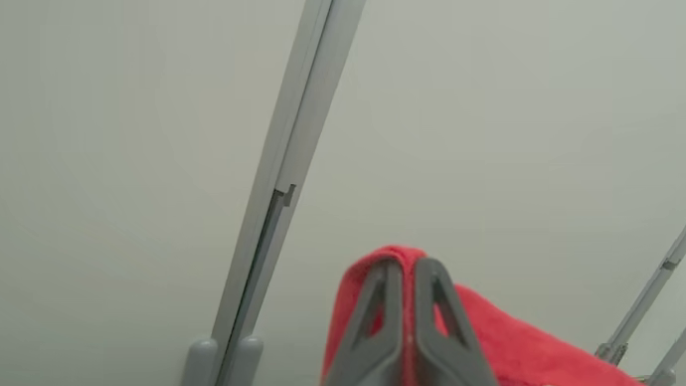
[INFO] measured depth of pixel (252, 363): 29.6 inches
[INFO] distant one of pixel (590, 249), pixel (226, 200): Pixel (590, 249)
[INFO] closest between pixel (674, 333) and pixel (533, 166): Pixel (533, 166)
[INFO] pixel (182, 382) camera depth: 28.9 inches
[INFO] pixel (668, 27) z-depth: 30.5 inches
